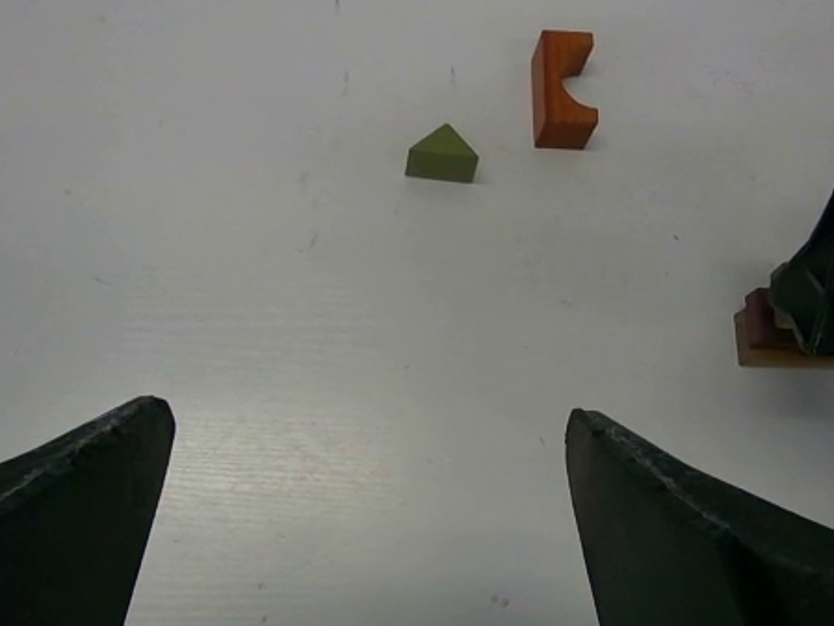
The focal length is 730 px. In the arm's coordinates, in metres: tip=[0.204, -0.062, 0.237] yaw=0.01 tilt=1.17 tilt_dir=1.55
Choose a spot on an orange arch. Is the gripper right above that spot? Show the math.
Orange arch: pixel (563, 91)
Spot straight below the gripper: (353, 502)
Error right in the picture ≈ 0.110 m
Error up in the picture ≈ 0.221 m
Picture right, in the arm's axes = (cos(yaw), sin(yaw)) = (cos(0.01), sin(0.01)) = (1.000, 0.010)
Picture up, in the arm's axes = (-sin(yaw), cos(yaw)) = (-0.010, 1.000)
Move = error right × picture right + error up × picture up = 0.110 × (1.000, 0.010) + 0.221 × (-0.010, 1.000) = (0.108, 0.222) m
Target = tip + move = (0.204, -0.062) + (0.108, 0.222) = (0.312, 0.160) m
Distance to move = √(0.108² + 0.222²) = 0.247 m
Lined up (within 0.02 m)? 0.247 ≥ 0.02, so no
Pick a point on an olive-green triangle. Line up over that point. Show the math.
Olive-green triangle: pixel (443, 156)
Spot straight below the gripper: (353, 502)
Error right in the picture ≈ 0.044 m
Error up in the picture ≈ 0.181 m
Picture right, in the arm's axes = (cos(yaw), sin(yaw)) = (cos(0.01), sin(0.01)) = (1.000, 0.010)
Picture up, in the arm's axes = (-sin(yaw), cos(yaw)) = (-0.010, 1.000)
Move = error right × picture right + error up × picture up = 0.044 × (1.000, 0.010) + 0.181 × (-0.010, 1.000) = (0.042, 0.181) m
Target = tip + move = (0.204, -0.062) + (0.042, 0.181) = (0.246, 0.119) m
Distance to move = √(0.042² + 0.181²) = 0.186 m
Lined up already (within 0.02 m)? 0.186 ≥ 0.02, so no
